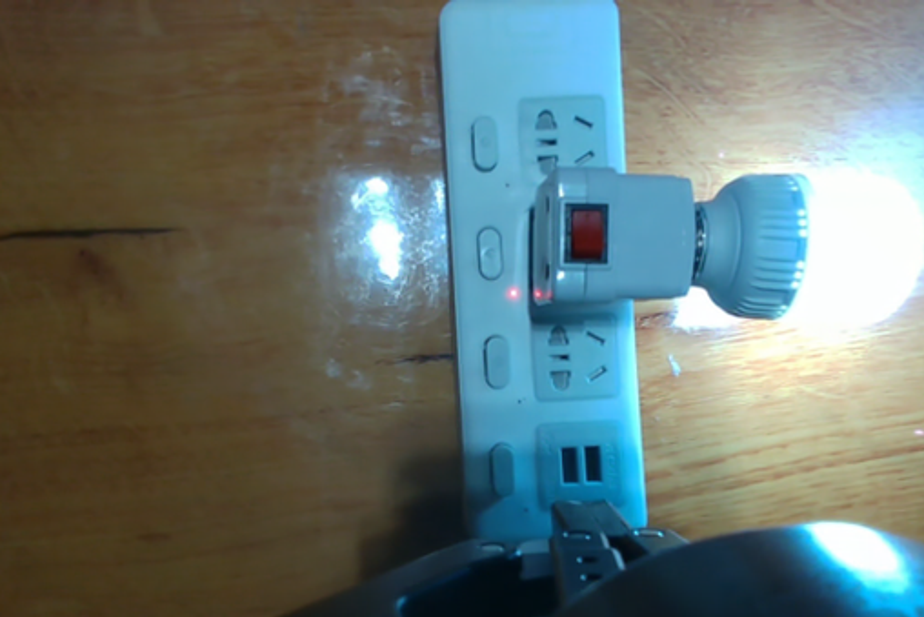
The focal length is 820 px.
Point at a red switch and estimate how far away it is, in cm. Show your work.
Pixel: (586, 219)
Edges: (588, 208), (588, 261)
Size in the image = 261 - 208 = 53 px
Physical size: about 1.6 cm
Depth = focal length * physical size / size in the image = 820 * 1.6 / 53 = 24.8 cm
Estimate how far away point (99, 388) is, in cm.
34.4
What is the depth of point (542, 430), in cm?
31.9
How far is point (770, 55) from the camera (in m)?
0.353
